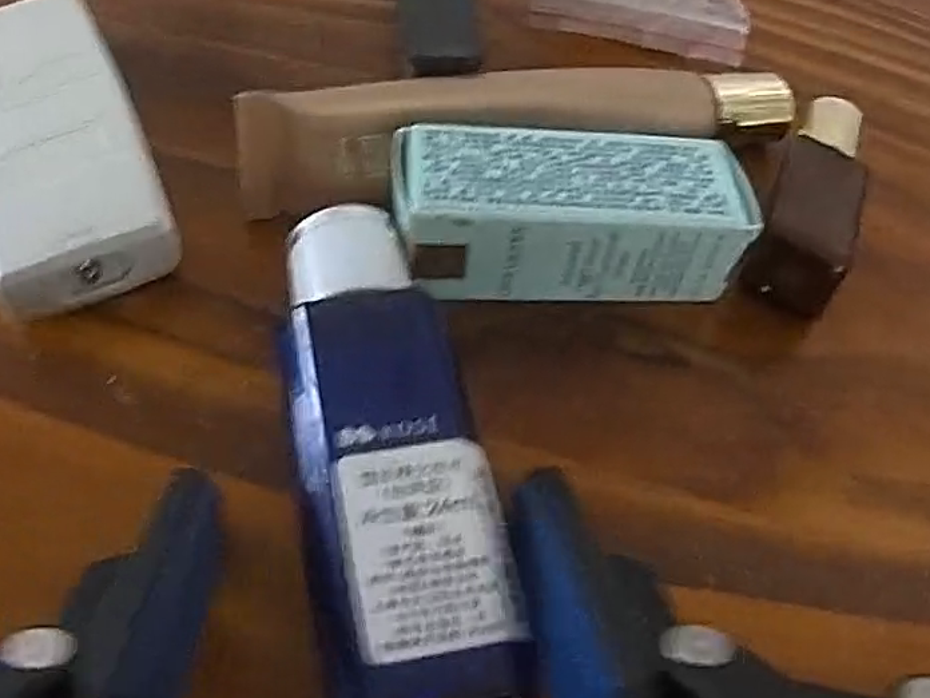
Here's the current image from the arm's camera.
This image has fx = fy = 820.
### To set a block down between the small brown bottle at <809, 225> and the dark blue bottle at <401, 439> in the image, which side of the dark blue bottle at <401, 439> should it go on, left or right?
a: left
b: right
b

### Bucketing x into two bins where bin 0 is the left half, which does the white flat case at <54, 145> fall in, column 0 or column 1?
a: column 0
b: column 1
a

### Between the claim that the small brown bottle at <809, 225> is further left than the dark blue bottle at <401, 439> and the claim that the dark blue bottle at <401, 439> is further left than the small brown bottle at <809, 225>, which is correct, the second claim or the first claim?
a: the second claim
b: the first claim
a

